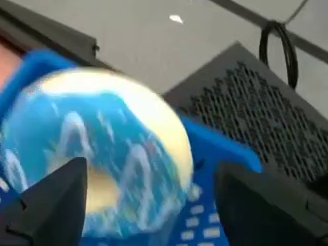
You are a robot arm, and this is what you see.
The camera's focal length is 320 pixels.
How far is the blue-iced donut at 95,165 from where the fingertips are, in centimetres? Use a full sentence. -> From the fingertips, the distance to the blue-iced donut at 95,165 comes to 2.3 cm.
